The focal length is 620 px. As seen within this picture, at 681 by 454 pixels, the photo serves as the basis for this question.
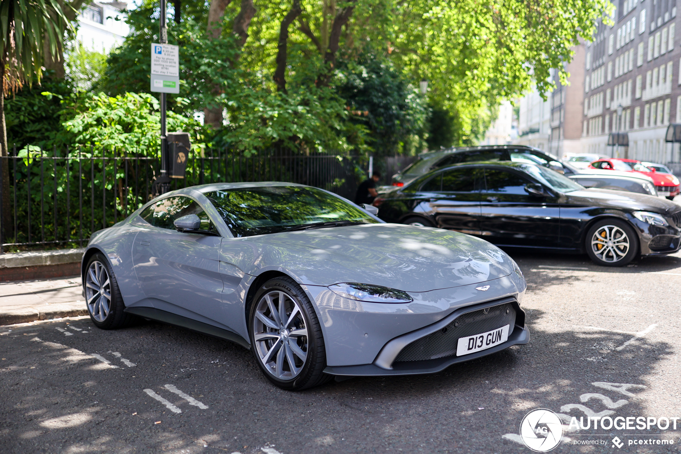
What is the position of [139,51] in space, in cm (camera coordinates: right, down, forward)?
(-387, -338, 1202)

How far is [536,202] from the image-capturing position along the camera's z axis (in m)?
9.14

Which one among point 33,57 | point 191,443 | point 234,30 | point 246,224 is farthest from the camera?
point 234,30

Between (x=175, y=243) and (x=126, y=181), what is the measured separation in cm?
405

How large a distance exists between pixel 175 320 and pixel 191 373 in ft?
2.14

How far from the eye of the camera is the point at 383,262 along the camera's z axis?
412 centimetres

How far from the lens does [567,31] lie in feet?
61.2

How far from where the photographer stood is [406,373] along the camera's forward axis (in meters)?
3.78

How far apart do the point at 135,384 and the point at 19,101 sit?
352 inches

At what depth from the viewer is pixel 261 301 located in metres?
4.30

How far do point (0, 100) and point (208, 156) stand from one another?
12.0 feet

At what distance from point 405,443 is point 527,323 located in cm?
283

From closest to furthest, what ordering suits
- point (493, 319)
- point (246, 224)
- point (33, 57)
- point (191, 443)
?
1. point (191, 443)
2. point (493, 319)
3. point (246, 224)
4. point (33, 57)

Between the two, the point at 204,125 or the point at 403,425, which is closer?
the point at 403,425

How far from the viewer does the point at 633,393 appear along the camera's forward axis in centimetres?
395

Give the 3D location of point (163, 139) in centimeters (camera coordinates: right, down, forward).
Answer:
(-243, -120, 859)

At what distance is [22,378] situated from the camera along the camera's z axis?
454 cm

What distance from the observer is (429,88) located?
93.0ft

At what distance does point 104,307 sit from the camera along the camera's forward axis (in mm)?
5945

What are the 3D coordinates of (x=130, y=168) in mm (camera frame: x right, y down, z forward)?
(-3308, -928, 9820)

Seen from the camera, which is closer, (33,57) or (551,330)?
(551,330)

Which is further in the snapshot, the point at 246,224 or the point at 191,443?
the point at 246,224

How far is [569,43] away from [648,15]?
45590mm
